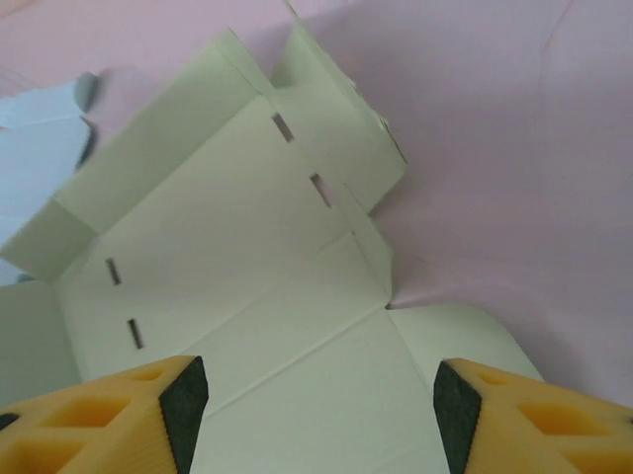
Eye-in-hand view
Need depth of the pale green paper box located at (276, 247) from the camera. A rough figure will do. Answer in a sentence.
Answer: Relative to the camera, the pale green paper box located at (276, 247) sits at a depth of 0.21m.
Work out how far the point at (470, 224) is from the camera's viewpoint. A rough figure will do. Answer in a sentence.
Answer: The image puts the point at (470, 224) at a depth of 0.16m.
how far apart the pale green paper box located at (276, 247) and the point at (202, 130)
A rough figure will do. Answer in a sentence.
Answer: distance from the pale green paper box located at (276, 247) to the point at (202, 130) is roughly 0.10m
